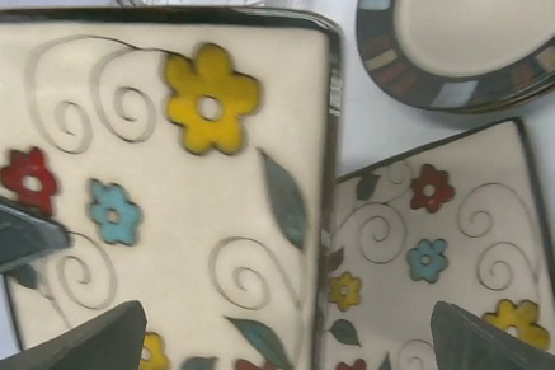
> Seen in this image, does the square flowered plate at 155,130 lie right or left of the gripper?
left
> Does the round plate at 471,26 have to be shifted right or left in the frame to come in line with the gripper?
left
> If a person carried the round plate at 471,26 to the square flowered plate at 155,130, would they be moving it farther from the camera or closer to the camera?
closer
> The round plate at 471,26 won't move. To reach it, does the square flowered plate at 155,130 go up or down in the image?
up
